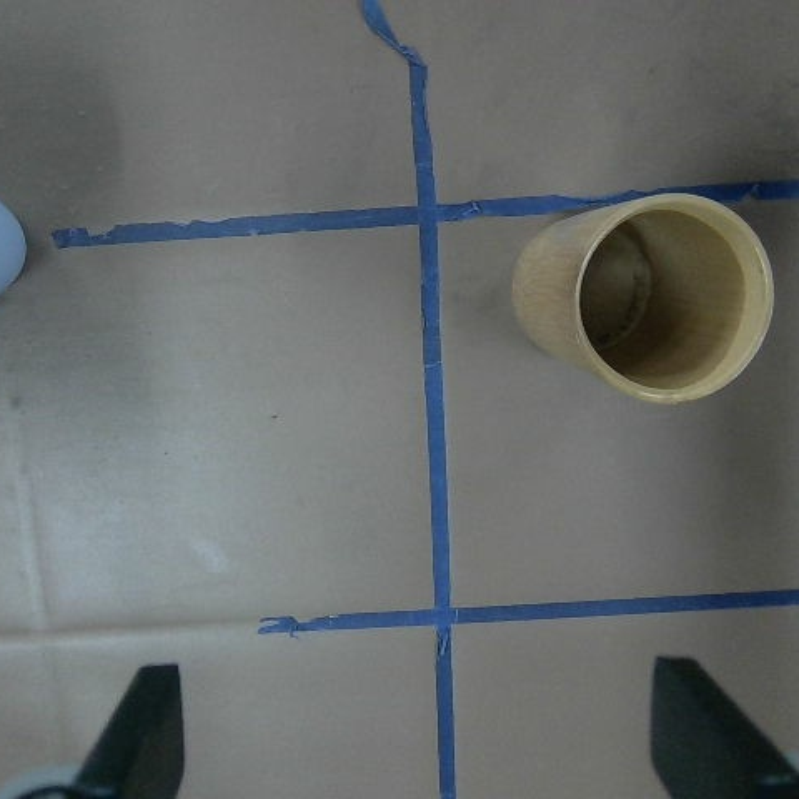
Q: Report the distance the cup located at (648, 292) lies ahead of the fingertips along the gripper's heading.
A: ~267 mm
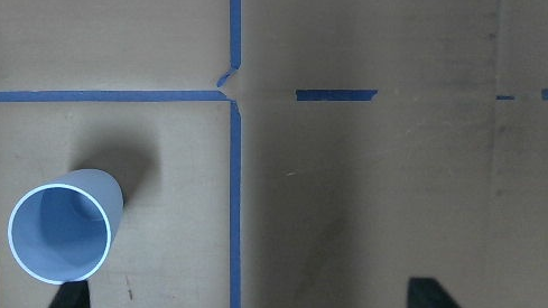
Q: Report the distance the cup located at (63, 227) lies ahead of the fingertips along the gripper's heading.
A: ~300 mm
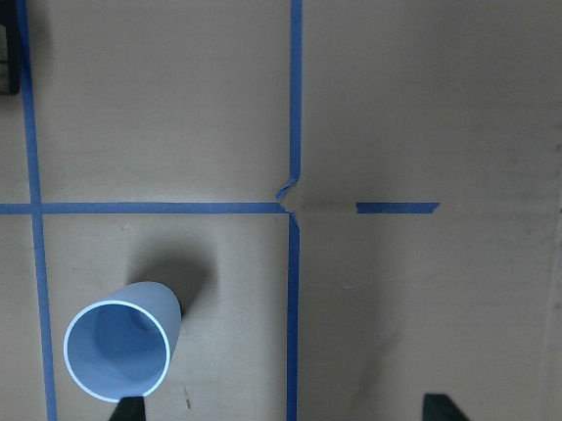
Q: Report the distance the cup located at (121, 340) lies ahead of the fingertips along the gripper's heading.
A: ~242 mm
